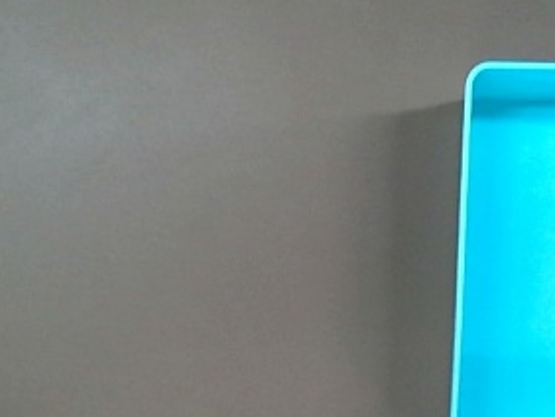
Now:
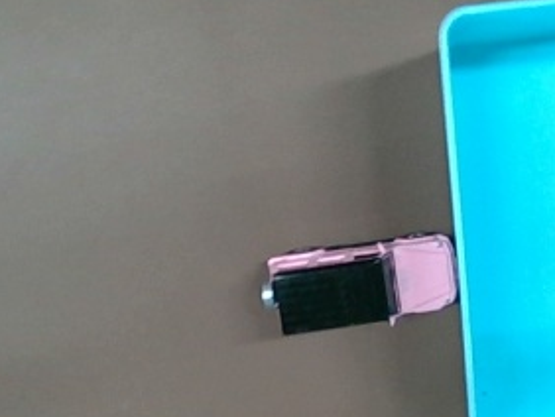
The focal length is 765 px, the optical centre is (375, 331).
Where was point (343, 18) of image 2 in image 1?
[385, 65]
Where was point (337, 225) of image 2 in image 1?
[355, 244]
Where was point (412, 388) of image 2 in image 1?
[402, 398]
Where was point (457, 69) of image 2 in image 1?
[477, 118]
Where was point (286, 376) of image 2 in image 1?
[290, 373]
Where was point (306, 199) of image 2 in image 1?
[331, 216]
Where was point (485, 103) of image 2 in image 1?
[498, 153]
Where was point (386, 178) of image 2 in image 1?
[404, 206]
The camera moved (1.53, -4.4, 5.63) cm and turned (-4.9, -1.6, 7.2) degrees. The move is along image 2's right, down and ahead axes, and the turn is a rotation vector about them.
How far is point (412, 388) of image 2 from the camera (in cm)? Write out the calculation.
Match in image 1: (402, 398)
Lens distortion: small
Without the rotation = (402, 398) rotated by (4.9, 1.6, -7.2) degrees = (427, 327)
Shift in y = 327 - 388 = -61 px
Pixels from centre = 327 - 331 = -4 px
Depth = (focal length * move down - pixels from centre * move ahead) / shift = (765 * (-4.4) - (-4) * 5.63) / (-61) = (-3366 - (-22.52)) / (-61) = -3343.48 / (-61) = 54.8 cm
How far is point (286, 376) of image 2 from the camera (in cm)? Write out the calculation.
Match in image 1: (290, 373)
Lens distortion: small
Without the rotation = (290, 373) rotated by (4.9, 1.6, -7.2) degrees = (313, 317)
Shift in y = 317 - 376 = -59 px
Pixels from centre = 317 - 331 = -14 px
Depth = (focal length * move down - pixels from centre * move ahead) / shift = (765 * (-4.4) - (-14) * 5.63) / (-59) = (-3366 - (-78.82)) / (-59) = -3287.18 / (-59) = 55.7 cm
